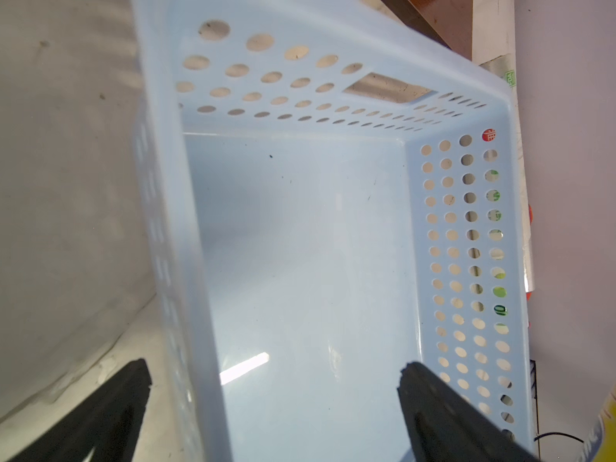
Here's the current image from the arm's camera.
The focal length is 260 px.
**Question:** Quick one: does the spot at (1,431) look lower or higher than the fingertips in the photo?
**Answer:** lower

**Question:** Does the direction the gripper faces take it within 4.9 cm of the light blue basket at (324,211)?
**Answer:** yep

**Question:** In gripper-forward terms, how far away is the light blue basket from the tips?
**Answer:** approximately 10.8 cm

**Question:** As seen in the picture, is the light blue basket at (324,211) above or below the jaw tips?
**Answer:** above

